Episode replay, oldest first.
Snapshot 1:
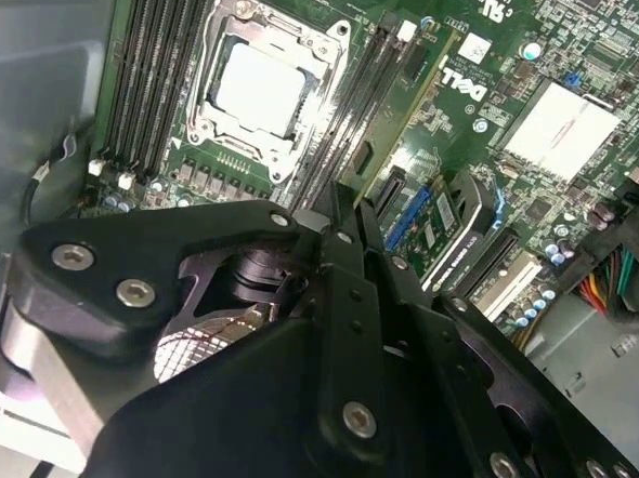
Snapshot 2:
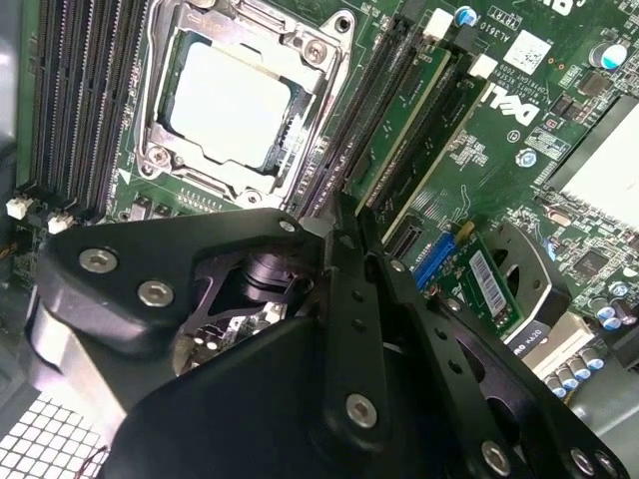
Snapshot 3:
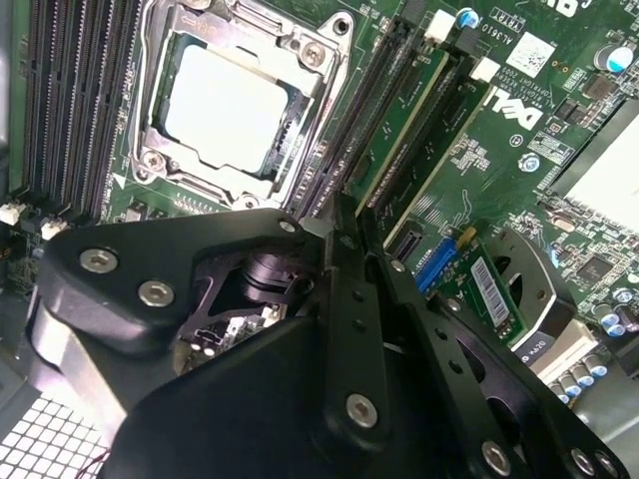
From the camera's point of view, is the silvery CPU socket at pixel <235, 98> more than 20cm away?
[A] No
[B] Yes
A
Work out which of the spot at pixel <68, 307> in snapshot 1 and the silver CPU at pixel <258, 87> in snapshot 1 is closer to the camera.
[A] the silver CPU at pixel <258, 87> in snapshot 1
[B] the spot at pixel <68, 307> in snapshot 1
B
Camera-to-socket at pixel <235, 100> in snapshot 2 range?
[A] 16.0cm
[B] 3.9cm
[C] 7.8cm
A
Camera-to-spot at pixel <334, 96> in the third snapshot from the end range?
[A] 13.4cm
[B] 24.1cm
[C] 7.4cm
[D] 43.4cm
B
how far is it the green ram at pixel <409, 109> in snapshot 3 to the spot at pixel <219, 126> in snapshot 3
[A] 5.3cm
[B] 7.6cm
B
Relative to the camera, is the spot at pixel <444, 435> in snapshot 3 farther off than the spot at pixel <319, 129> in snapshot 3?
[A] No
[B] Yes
A
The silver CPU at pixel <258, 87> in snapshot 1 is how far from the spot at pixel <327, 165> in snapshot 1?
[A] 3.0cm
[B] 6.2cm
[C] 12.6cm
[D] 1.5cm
B
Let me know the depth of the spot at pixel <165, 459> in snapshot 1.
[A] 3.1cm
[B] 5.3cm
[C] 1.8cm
B
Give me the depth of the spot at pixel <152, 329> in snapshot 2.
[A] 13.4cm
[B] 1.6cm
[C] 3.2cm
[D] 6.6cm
D
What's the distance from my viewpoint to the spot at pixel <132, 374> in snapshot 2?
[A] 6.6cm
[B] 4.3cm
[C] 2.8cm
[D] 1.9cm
A
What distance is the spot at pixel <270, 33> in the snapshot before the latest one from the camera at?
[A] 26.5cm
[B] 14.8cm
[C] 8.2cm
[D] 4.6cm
B
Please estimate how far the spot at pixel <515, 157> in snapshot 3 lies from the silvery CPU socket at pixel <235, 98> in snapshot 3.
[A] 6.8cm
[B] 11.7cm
B
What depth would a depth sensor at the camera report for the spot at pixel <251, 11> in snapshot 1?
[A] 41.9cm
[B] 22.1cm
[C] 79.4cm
B
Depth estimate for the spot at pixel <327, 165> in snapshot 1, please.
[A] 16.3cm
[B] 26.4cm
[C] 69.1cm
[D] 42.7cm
B
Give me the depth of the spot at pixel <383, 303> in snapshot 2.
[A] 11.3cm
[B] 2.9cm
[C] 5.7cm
A
